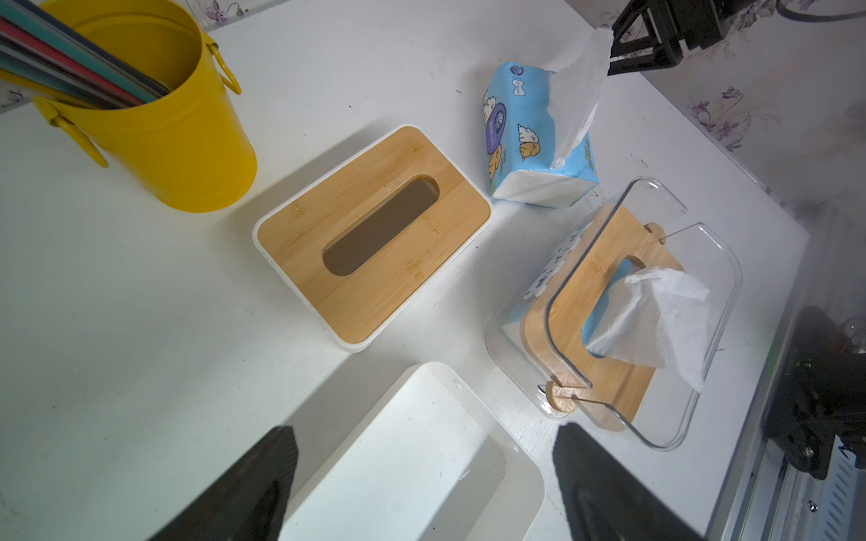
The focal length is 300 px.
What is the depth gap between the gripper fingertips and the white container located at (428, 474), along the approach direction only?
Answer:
9.1 centimeters.
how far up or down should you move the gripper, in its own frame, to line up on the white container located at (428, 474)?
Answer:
17.2 centimeters down.
